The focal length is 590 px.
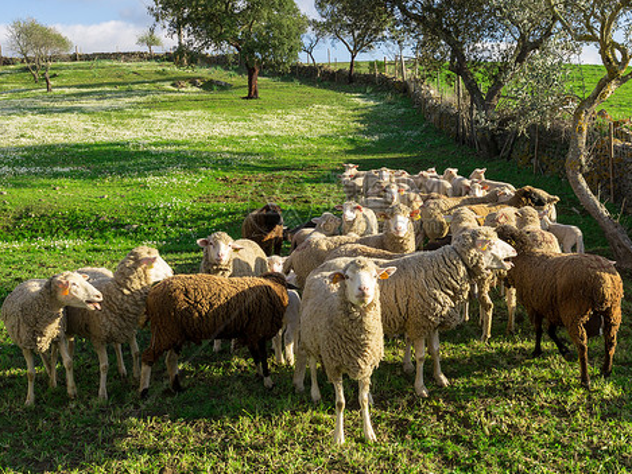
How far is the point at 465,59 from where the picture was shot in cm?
2705

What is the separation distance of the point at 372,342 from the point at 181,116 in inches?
1307

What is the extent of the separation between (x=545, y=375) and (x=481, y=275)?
170 centimetres

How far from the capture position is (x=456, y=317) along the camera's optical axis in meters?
7.49

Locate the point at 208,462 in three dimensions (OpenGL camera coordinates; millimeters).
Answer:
(-1103, -2327, -6313)

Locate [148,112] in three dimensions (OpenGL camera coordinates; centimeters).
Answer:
(-1081, 817, -3858)

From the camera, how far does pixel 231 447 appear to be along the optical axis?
6.53m

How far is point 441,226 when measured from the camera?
36.3 feet

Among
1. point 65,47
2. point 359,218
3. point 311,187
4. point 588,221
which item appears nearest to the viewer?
point 359,218

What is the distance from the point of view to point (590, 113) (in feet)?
46.7

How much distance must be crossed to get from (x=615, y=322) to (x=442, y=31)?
2213 centimetres

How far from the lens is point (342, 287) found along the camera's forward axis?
6.68m

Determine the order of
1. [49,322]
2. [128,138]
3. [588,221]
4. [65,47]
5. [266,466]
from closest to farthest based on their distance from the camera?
[266,466] < [49,322] < [588,221] < [128,138] < [65,47]

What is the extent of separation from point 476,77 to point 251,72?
19.4 metres

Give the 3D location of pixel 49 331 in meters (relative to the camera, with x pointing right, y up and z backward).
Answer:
(-3.33, -1.18, -7.65)

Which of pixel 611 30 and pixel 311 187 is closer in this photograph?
pixel 611 30

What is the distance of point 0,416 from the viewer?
751 cm

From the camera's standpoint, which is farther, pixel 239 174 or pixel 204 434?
pixel 239 174

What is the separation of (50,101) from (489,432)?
43.8 metres

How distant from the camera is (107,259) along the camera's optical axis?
1343 centimetres

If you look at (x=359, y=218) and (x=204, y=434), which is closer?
(x=204, y=434)

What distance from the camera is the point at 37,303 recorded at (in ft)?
24.9

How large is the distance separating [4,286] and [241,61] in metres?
35.7
